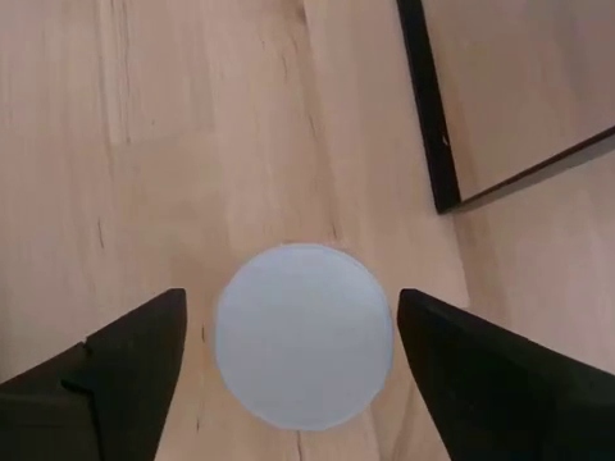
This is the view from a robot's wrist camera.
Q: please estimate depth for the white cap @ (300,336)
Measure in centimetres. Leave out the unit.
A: 9.8
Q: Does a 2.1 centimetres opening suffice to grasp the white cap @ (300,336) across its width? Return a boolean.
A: false
